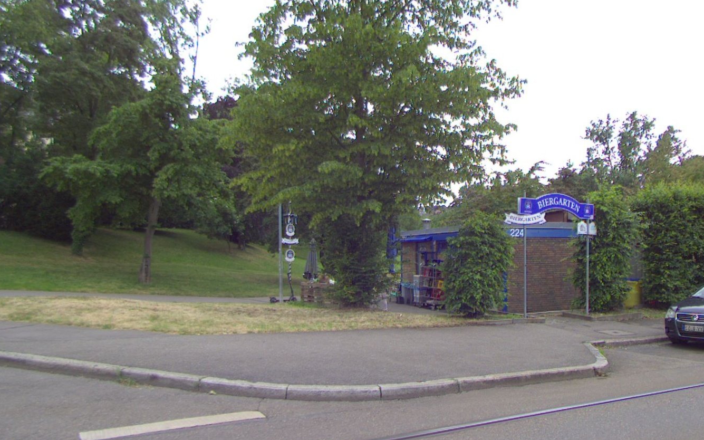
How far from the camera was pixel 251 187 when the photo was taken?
13902mm

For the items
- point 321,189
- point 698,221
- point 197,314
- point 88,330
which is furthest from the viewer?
point 698,221

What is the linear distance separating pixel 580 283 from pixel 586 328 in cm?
231

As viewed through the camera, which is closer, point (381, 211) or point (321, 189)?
point (321, 189)

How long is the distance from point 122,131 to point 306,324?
1625cm

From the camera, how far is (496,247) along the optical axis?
1182 cm

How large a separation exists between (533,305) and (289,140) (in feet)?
30.8

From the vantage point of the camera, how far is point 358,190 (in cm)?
1256

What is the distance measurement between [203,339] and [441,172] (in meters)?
5.99

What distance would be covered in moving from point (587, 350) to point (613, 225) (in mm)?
6346

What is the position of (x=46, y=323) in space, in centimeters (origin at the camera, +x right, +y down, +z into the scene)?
(-498, 163, 876)

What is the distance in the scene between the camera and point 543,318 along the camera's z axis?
1192 centimetres

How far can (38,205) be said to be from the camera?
27414 millimetres

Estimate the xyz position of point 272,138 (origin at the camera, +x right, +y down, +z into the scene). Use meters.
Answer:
(-1.79, -1.77, 12.16)

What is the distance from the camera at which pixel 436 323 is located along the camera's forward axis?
10398 millimetres

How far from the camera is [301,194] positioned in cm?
1159

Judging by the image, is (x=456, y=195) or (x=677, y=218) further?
(x=456, y=195)

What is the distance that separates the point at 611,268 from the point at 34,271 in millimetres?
20604

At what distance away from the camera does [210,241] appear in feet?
144

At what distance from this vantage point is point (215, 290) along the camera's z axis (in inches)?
901

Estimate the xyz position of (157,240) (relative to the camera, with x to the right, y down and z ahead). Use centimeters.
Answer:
(-1373, 142, 3800)

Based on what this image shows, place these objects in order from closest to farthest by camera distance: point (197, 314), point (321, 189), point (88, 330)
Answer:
point (88, 330) → point (197, 314) → point (321, 189)
